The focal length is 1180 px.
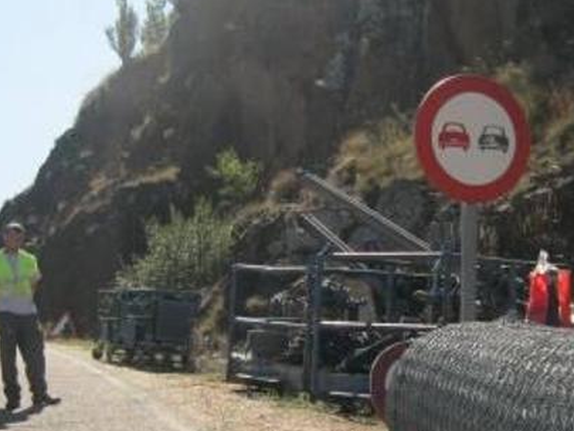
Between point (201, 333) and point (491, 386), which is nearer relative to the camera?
point (491, 386)

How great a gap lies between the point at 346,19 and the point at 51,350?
15.6 metres

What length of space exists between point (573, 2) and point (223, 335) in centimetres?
1180

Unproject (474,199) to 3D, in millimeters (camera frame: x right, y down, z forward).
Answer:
(1273, -111, 7990)

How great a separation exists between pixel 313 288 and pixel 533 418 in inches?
295

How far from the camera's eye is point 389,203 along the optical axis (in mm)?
26356

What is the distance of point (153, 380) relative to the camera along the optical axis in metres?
15.9

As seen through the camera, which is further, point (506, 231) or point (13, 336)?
point (506, 231)

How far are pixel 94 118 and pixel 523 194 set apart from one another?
3434 centimetres

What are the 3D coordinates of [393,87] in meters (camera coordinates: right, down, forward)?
(3.00, -3.63, 33.36)

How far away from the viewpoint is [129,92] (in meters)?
51.9

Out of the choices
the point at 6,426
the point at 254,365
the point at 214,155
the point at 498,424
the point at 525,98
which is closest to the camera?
the point at 498,424

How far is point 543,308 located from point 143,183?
122 ft

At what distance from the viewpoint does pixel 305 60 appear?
127 ft

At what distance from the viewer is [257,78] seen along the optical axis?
132 feet

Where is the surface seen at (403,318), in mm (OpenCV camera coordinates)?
(1230, 1090, 12500)

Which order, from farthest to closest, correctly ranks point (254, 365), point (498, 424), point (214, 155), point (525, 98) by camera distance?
point (214, 155) > point (525, 98) > point (254, 365) > point (498, 424)

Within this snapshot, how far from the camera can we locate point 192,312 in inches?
764

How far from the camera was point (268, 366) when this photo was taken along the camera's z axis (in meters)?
13.5

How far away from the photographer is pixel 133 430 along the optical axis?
10.3 m

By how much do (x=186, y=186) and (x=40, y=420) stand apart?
101ft

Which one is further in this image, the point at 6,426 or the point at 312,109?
the point at 312,109

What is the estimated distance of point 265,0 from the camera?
4186 cm
